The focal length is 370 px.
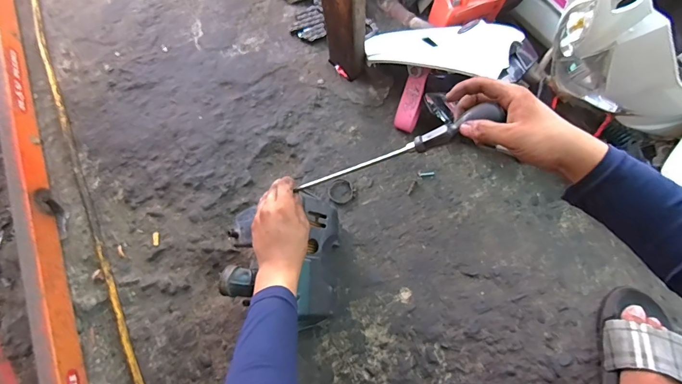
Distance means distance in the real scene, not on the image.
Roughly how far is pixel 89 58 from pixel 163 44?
0.17 metres

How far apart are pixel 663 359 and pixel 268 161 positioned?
0.72m

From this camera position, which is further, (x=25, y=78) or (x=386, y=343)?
(x=25, y=78)

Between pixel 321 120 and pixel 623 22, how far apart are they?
0.50 m

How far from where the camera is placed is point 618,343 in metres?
0.58

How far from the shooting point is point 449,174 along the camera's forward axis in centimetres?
71.1

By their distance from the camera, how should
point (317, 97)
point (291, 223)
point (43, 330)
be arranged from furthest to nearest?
point (317, 97), point (43, 330), point (291, 223)

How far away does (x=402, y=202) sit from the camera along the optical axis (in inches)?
27.40

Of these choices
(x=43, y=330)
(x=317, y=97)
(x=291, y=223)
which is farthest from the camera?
(x=317, y=97)

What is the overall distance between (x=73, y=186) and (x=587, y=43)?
0.94 m

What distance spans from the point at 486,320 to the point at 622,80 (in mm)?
428

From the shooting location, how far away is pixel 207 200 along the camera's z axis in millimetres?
712

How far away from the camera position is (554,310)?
63.4 cm

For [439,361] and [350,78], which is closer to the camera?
[439,361]

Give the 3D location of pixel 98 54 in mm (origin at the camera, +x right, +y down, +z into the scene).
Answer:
(-535, -305, 816)

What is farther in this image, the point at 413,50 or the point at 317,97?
the point at 317,97

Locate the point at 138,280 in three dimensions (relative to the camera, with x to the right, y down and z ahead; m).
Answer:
(-0.370, 0.161, 0.673)

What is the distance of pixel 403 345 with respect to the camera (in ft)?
2.04

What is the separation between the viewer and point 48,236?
652 millimetres

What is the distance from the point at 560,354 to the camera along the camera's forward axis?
0.61 m

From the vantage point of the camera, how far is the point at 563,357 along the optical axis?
61.0cm

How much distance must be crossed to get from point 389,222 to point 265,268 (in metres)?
0.28

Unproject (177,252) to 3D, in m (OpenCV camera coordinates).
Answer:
(-0.307, 0.113, 0.692)
